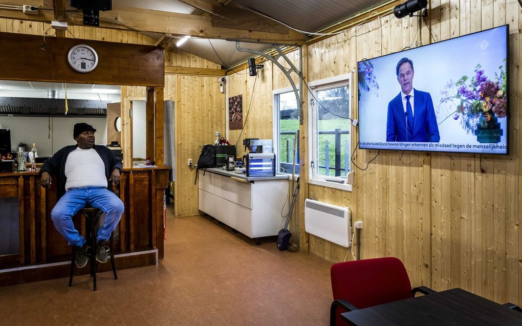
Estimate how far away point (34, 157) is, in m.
4.277
